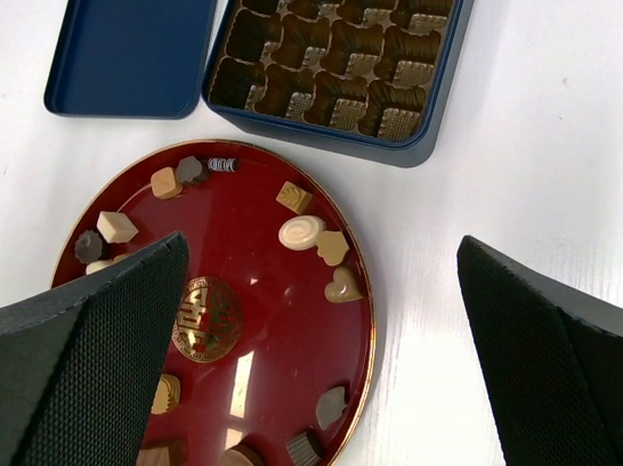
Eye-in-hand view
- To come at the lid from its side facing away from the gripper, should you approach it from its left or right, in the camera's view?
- Left.
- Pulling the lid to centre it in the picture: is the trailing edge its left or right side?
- Left.
